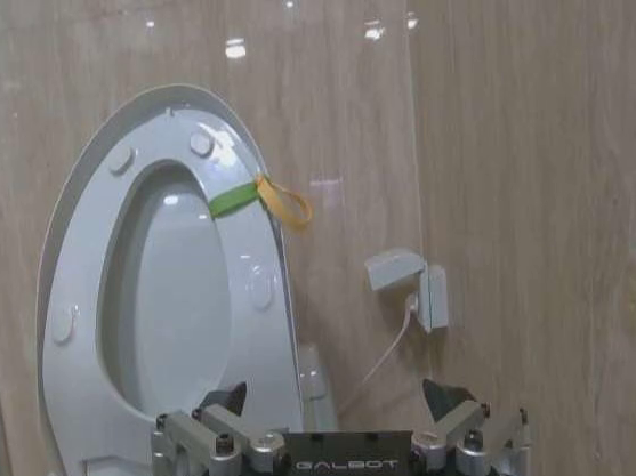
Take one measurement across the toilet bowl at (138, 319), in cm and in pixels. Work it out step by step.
Actual size: about 37.5 cm
Endpoints: (38, 337), (289, 294)
Apparent size = sqrt((289 - 38)^2 + (337 - 294)^2) = 255 px
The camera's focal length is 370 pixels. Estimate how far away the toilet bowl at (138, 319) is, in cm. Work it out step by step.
Distance = focal length * actual size / apparent size = 370 * 37.5 / 255 = 54.4 cm
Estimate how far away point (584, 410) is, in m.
0.380
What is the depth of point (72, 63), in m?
0.831
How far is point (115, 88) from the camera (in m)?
0.836
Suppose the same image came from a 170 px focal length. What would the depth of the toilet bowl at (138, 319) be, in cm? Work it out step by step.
Distance = focal length * actual size / apparent size = 170 * 37.5 / 255 = 25.0 cm
